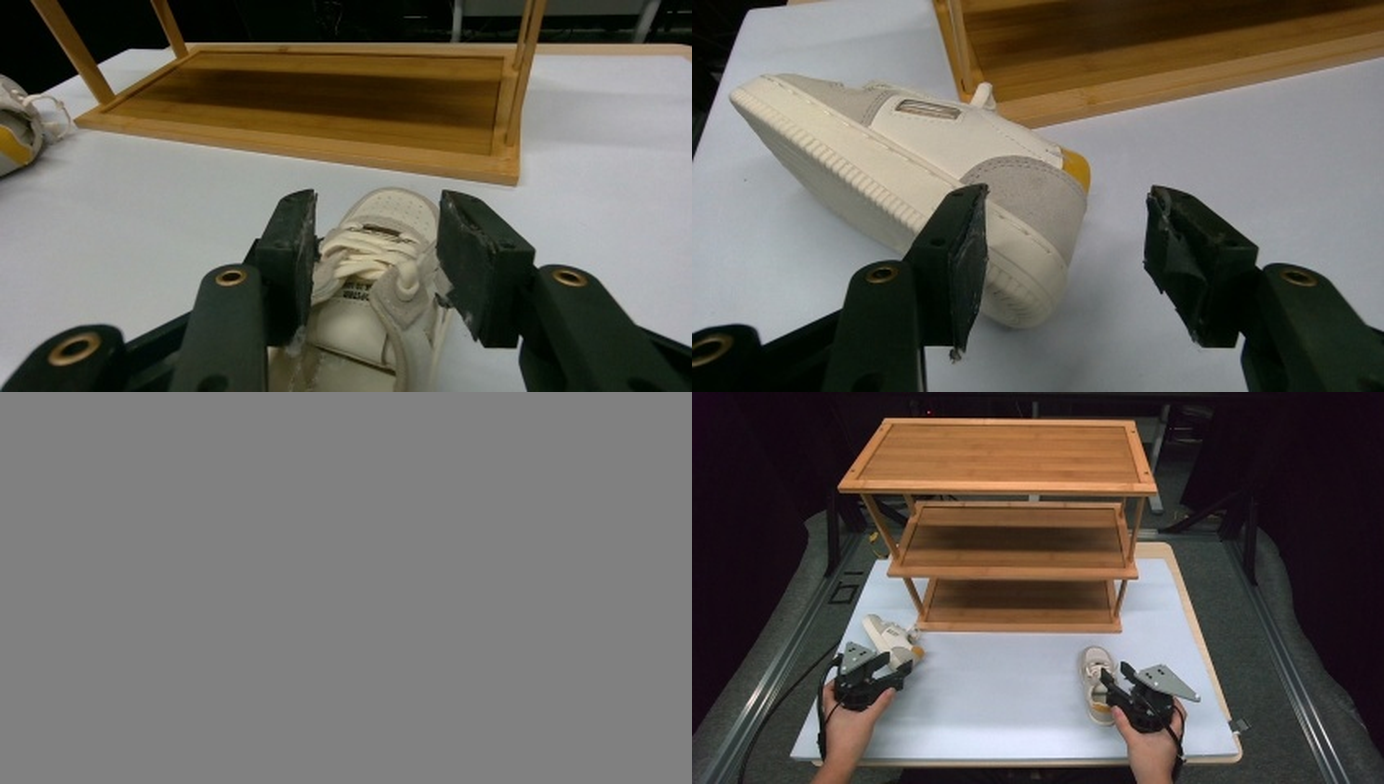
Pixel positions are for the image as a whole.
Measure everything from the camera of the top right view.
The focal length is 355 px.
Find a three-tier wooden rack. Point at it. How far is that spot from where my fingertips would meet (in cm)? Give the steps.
Where the fingertips would meet: at (1070, 216), depth ≈ 11.2 cm
Three-tier wooden rack: at (1182, 56), depth ≈ 26.9 cm
Forward = object depth − fingertip depth = 26.9 − 11.2 = 15.7 cm
Right of the fingertips ≈ 10.1 cm
Down from the fingertips ≈ -11.3 cm
Straight-line distance = √(forward² + right² + down²) = √(15.7² + 10.1² + (-11.3)²) = 21.8 cm
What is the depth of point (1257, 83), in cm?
25.7
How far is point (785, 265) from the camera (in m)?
0.16
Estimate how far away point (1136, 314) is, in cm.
15.3
